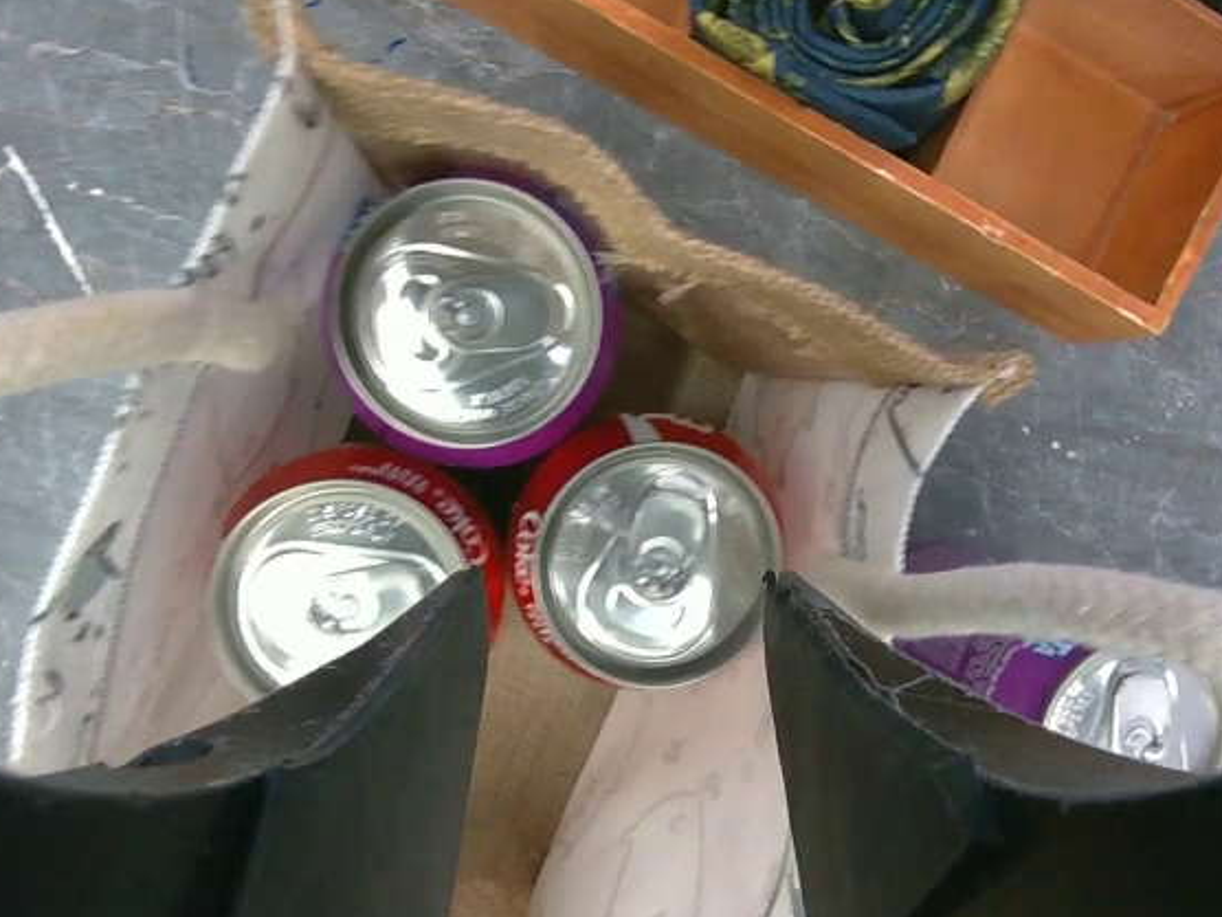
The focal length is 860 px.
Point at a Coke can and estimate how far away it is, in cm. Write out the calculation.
Location: (647, 539)
Endpoints: (645, 416), (645, 687)
Size in the image = 687 - 416 = 271 px
Actual size ≈ 5.9 cm
Distance = focal length · actual size / size in the image = 860 · 5.9 / 271 = 18.7 cm
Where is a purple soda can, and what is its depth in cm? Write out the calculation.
Location: (471, 308)
Endpoints: (424, 181), (523, 461)
Size in the image = √((523 - 424)² + (461 - 181)²) = 297 px
Actual size ≈ 5.9 cm
Distance = focal length · actual size / size in the image = 860 · 5.9 / 297 = 17.1 cm
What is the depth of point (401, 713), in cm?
9.5
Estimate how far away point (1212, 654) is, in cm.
10.0
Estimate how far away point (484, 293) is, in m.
0.17
